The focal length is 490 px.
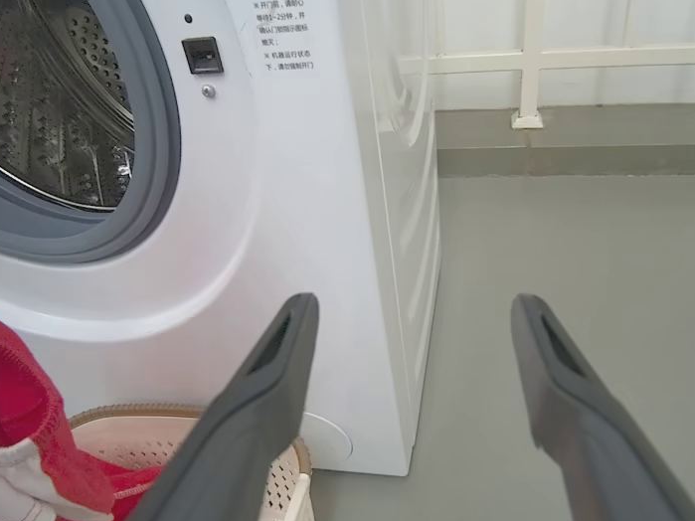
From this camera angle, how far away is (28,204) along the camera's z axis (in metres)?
0.505

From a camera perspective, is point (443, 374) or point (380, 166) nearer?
point (380, 166)

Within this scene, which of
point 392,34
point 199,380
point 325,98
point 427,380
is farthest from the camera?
point 427,380

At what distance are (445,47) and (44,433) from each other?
1.014 meters

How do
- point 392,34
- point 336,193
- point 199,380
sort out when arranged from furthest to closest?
point 199,380 → point 392,34 → point 336,193

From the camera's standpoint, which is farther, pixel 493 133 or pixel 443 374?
pixel 493 133

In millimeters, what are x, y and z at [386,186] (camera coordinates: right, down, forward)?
(30, -56, 373)

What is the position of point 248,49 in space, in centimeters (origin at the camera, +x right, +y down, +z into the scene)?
(-5.7, -12.1, 28.0)

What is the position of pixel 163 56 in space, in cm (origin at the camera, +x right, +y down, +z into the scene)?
(-11.9, -13.2, 31.9)

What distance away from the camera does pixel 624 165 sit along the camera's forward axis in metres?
0.963

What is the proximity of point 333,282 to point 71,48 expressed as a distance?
616mm

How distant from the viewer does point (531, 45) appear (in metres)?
0.946

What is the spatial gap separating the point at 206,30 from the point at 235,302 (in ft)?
0.686

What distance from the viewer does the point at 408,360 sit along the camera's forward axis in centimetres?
48.8

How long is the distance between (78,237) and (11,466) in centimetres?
22.5

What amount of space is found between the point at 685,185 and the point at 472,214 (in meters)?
0.422

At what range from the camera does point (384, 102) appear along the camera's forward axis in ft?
1.169

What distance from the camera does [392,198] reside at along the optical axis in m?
0.398

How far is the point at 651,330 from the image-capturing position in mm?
632

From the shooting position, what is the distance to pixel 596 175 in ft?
3.168

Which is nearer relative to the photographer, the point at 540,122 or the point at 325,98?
the point at 325,98

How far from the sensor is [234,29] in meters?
0.292

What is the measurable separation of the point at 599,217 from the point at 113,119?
833 millimetres
